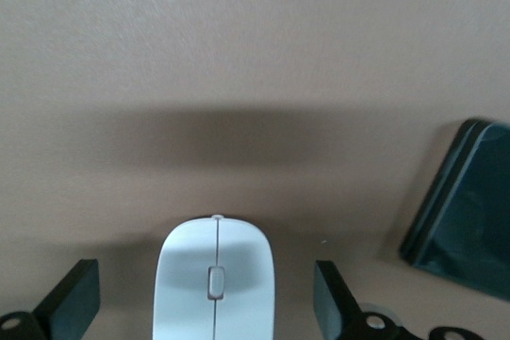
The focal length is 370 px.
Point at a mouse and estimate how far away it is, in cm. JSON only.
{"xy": [215, 275], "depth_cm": 17.0}
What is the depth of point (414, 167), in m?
0.18
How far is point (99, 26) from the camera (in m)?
0.16
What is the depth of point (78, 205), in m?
0.17
